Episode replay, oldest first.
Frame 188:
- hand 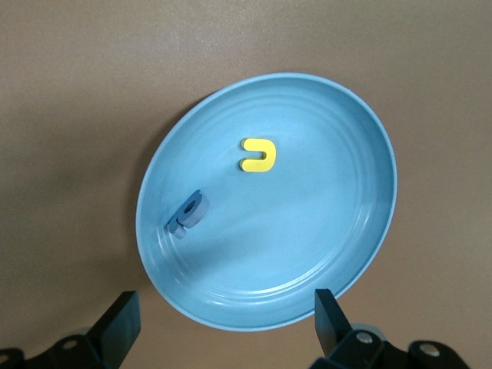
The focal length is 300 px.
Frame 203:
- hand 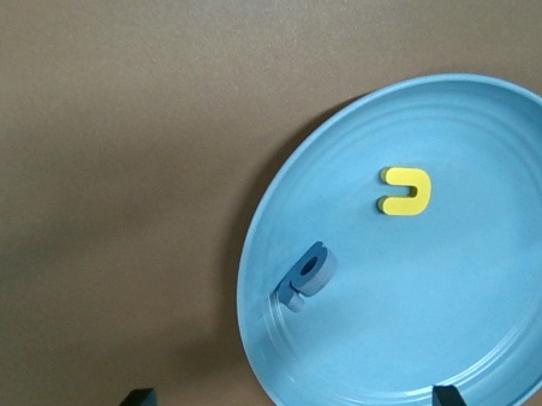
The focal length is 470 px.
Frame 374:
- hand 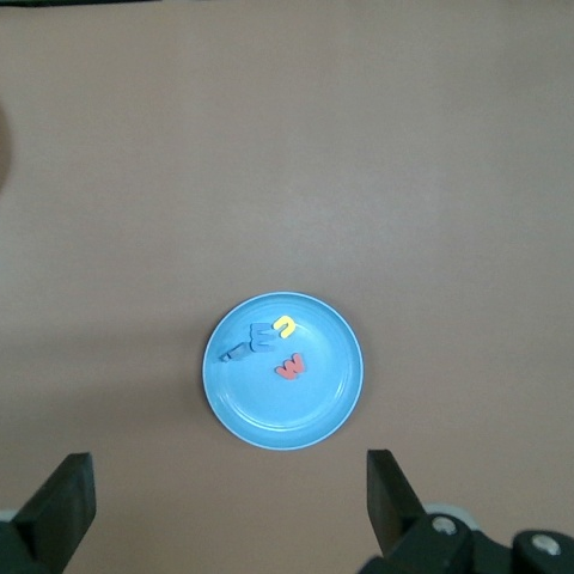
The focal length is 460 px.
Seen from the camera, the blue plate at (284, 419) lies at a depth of 0.589 metres.
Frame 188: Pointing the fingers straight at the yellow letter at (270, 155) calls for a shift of 0.028 metres right and 0.075 metres up.
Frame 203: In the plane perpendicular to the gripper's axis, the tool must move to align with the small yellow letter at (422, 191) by 0.058 metres right and 0.068 metres up.
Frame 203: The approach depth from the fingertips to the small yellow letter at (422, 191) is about 0.070 metres.
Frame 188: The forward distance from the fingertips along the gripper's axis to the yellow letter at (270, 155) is 0.055 metres.
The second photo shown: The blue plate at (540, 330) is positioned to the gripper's right.
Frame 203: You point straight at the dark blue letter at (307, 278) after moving 0.002 metres right and 0.029 metres up.
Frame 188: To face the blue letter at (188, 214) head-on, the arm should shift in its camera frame up.
